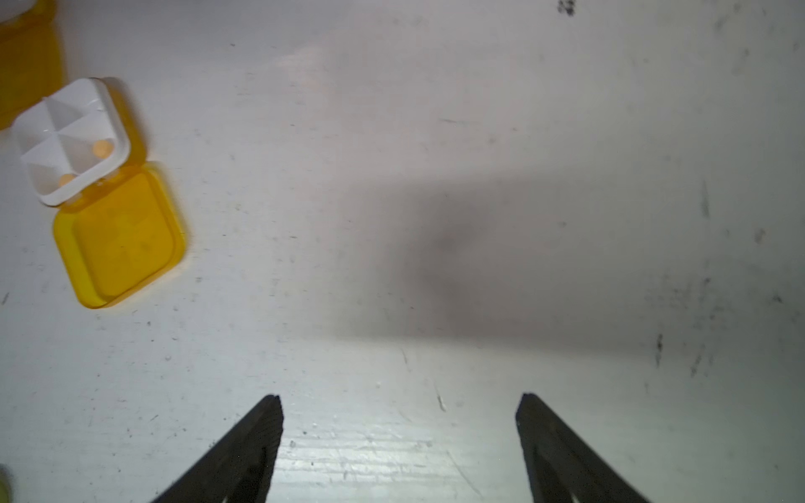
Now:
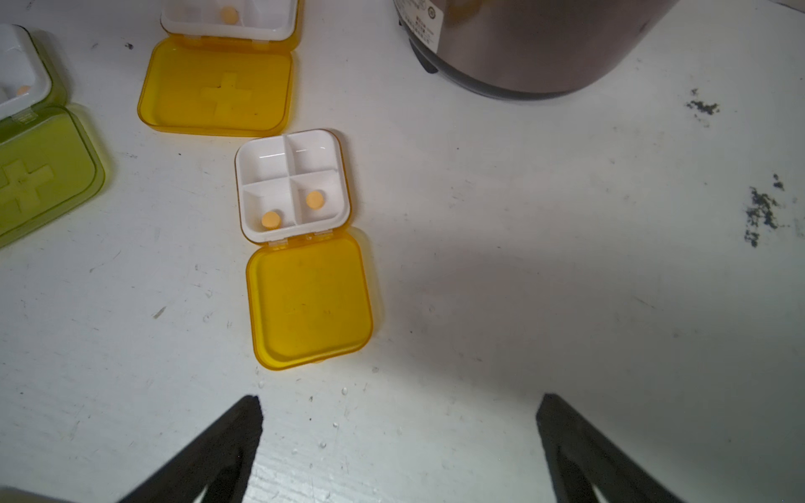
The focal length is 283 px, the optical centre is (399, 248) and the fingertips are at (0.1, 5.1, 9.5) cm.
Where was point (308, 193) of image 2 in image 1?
[93, 145]
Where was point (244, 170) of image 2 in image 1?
[23, 145]
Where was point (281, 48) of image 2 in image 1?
[34, 20]
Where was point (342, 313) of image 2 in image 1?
[156, 241]
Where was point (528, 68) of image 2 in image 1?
out of view
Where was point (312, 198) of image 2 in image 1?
[98, 148]
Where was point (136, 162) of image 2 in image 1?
out of view
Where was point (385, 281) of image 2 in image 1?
[190, 199]
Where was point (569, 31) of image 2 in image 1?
out of view
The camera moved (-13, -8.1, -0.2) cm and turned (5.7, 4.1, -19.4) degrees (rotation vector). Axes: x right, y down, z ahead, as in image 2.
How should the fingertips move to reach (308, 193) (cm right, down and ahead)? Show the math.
Same point in image 1: (93, 145)
Lens distortion: small
Without the rotation = (93, 145) rotated by (-5.7, -4.1, 19.4) degrees = (113, 68)
Disparity in x = 113 - 308 = -195 px
Pixels from centre = 113 - 399 = -286 px
Depth = (focal length × move right - pixels from centre × move ahead) / disparity = (283 × (-13) - (-286) × (-0.2)) / (-195) = (-3679 - 57.2) / (-195) = -3736.2 / (-195) = 19.2 cm
Right of the camera ≈ -6.2 cm
Down from the camera ≈ -3.5 cm
Offset = (right, down, depth) - fingertips = (-6.2, -3.5, 19.2) - (0.1, 5.1, 9.5) = (-6.3, -8.6, 9.7) cm
Between the fingers? no
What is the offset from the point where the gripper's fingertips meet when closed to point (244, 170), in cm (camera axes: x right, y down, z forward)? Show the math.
Same point in image 1: (23, 145)
Lens distortion: small
Without the rotation = (23, 145) rotated by (-5.7, -4.1, 19.4) degrees = (41, 42)
Disparity in x = 41 - 244 = -203 px
Pixels from centre = 41 - 399 = -358 px
Depth = (focal length × move right - pixels from centre × move ahead) / disparity = (283 × (-13) - (-358) × (-0.2)) / (-203) = (-3679 - 71.6) / (-203) = -3750.6 / (-203) = 18.5 cm
Right of the camera ≈ -10.2 cm
Down from the camera ≈ -4.8 cm
Offset = (right, down, depth) - fingertips = (-10.2, -4.8, 18.5) - (0.1, 5.1, 9.5) = (-10.3, -9.9, 9.0) cm
Between the fingers? no
